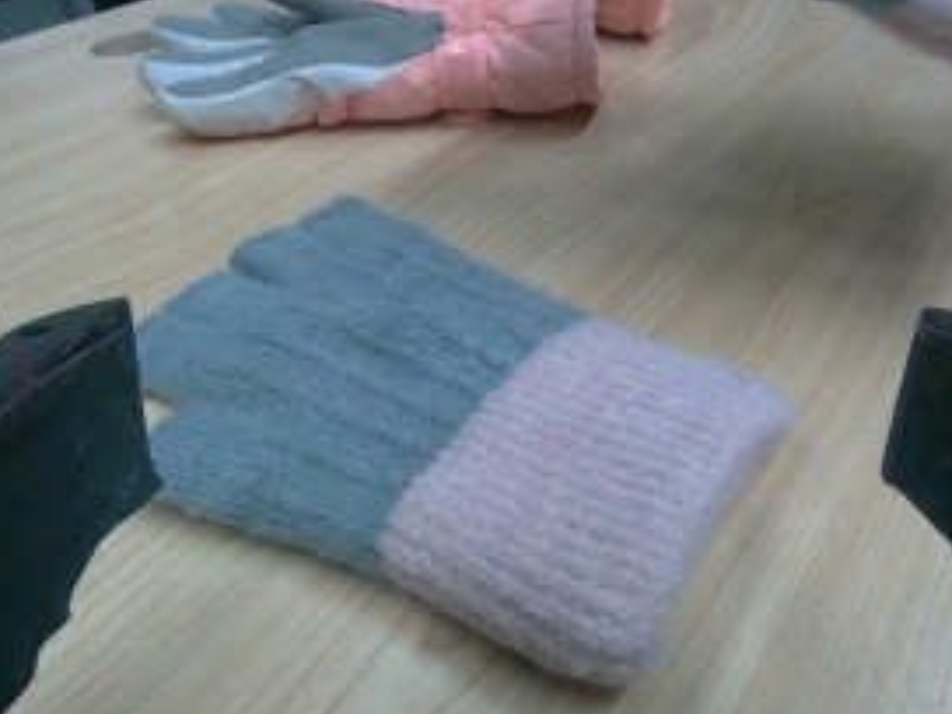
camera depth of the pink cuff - 0.139 m
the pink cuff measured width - 0.049 m
